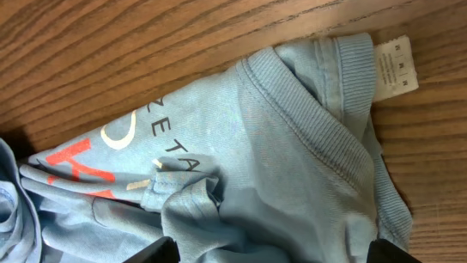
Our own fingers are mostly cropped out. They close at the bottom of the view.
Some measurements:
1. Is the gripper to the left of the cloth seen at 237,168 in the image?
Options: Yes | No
No
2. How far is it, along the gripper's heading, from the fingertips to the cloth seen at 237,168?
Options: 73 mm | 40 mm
73 mm
